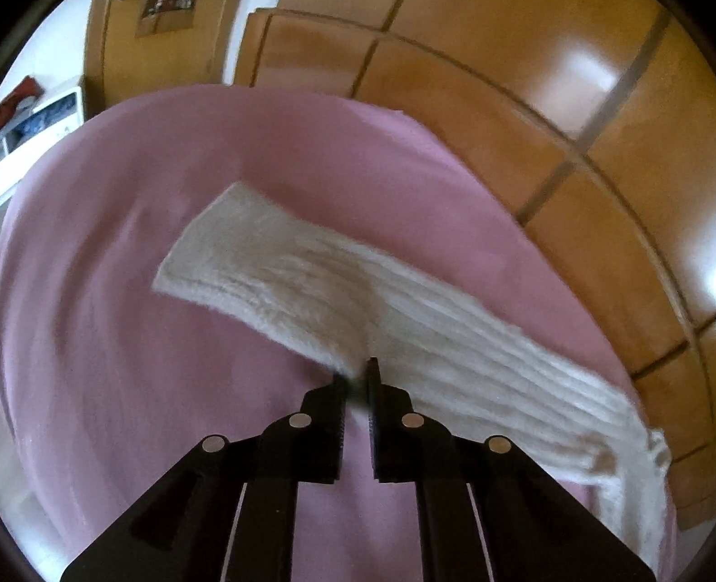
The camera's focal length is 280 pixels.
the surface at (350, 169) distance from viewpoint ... 247 mm.
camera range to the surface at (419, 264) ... 207 mm.
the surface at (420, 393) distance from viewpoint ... 143 mm.
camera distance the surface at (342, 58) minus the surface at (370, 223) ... 174 mm.
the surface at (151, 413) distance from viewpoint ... 91 mm.
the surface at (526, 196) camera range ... 345 mm.
